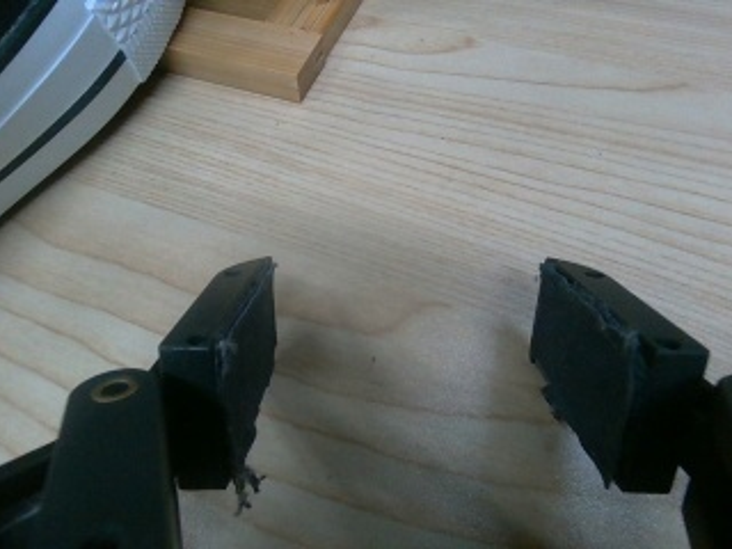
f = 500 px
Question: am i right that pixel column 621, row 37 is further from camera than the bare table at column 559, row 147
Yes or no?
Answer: yes

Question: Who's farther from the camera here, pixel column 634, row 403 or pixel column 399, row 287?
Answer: pixel column 399, row 287

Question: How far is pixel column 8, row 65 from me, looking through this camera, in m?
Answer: 0.105

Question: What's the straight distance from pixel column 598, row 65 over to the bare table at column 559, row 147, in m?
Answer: 0.040

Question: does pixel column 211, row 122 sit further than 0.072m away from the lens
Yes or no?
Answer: yes

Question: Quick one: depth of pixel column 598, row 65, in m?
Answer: 0.156

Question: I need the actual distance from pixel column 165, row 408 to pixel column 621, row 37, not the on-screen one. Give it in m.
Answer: 0.175

